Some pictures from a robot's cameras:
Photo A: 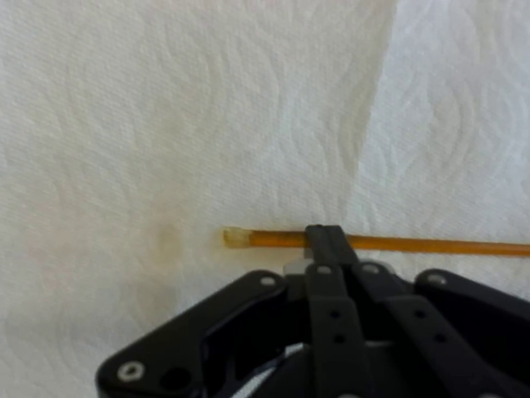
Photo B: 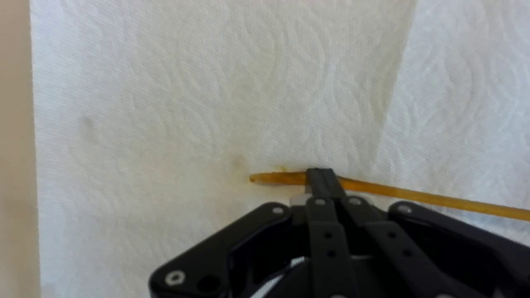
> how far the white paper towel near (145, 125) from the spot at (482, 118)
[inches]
7.0 inches
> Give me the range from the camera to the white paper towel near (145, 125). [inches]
6.5 inches
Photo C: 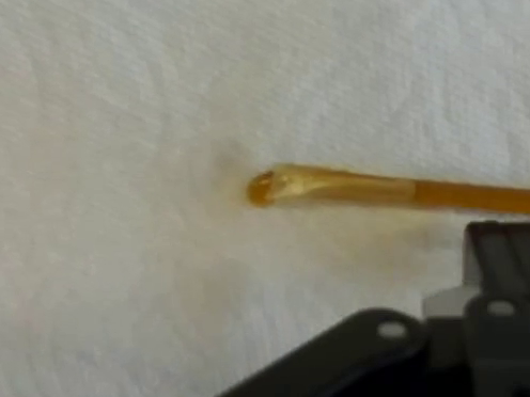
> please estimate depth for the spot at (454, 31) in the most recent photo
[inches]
6.1 inches
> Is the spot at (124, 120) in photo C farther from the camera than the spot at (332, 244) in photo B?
yes
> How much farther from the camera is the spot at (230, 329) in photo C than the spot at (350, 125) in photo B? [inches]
1.0 inches
